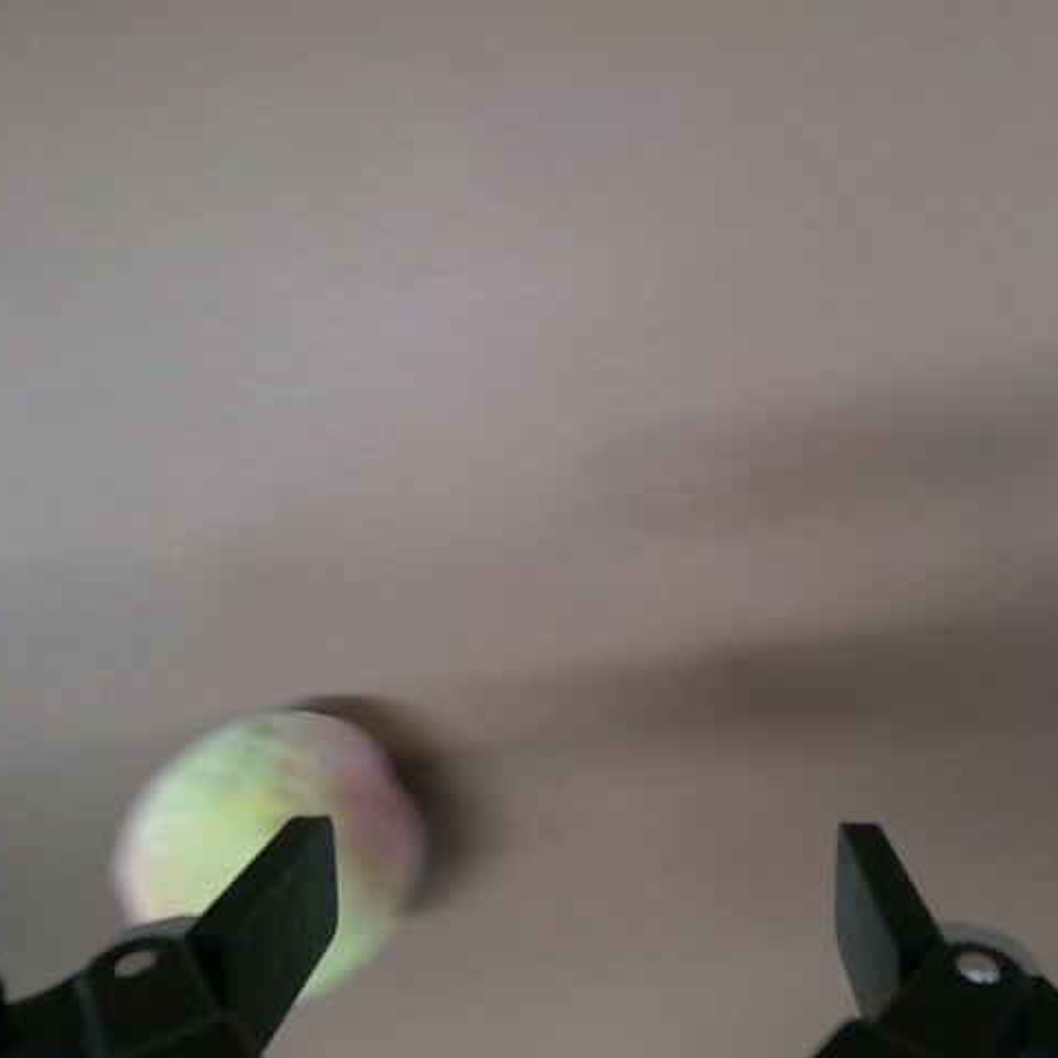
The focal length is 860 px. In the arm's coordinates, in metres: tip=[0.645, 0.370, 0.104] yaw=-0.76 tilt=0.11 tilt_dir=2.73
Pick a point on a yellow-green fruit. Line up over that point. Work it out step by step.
Yellow-green fruit: at (263, 770)
Where the gripper would land: (645, 671)
Gap right in the image: about -0.100 m
Gap up in the image: about -0.015 m
Image right, in the arm's axes = (cos(yaw), sin(yaw)) = (cos(-0.76), sin(-0.76)) = (0.725, -0.689)
Image up, in the arm's axes = (-sin(yaw), cos(yaw)) = (0.689, 0.725)
Move = gap right * image right + gap up * image up = -0.100 * (0.725, -0.689) + (-0.015) * (0.689, 0.725) = (-0.083, 0.058) m
New position = tip + move = (0.645, 0.370) + (-0.083, 0.058) = (0.562, 0.428) m
Length of the move = sqrt((-0.083)^2 + 0.058^2) = 0.101 m
Lined up before the move (within 0.02 m)? 0.101 >= 0.02, so no
